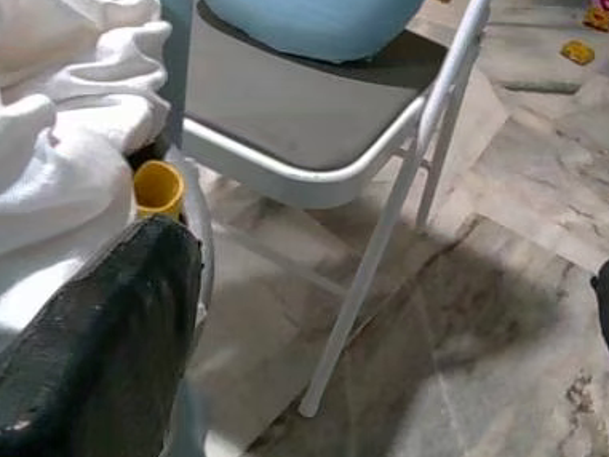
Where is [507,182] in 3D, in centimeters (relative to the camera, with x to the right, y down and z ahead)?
(39.7, -8.9, 125.0)

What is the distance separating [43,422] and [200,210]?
0.287 meters

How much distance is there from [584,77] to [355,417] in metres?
1.083

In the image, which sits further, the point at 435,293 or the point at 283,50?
the point at 435,293

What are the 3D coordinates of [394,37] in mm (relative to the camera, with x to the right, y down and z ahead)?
(102, -216, 736)

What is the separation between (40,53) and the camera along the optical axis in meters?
0.303

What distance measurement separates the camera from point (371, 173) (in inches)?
26.06

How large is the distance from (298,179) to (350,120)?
10.9cm

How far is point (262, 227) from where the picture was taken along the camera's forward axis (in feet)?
3.615

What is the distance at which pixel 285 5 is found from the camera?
0.724 m

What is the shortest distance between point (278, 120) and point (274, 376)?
0.412m

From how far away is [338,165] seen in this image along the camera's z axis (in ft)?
2.064

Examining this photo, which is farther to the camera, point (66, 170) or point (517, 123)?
point (517, 123)

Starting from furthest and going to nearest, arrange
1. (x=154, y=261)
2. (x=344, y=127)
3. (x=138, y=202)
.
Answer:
(x=344, y=127) > (x=138, y=202) > (x=154, y=261)

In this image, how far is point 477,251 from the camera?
1.122m

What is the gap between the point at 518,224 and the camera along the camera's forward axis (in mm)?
1179

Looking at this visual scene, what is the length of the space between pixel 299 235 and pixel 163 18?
0.673 meters

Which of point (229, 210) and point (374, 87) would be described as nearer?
point (374, 87)

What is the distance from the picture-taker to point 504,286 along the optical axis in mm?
1076

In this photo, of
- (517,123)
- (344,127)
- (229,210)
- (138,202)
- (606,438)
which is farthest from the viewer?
(517,123)

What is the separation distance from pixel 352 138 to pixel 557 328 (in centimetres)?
57.4

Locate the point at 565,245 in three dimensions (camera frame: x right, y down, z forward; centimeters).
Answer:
(47.6, 3.1, 115.7)

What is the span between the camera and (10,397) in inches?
2.40
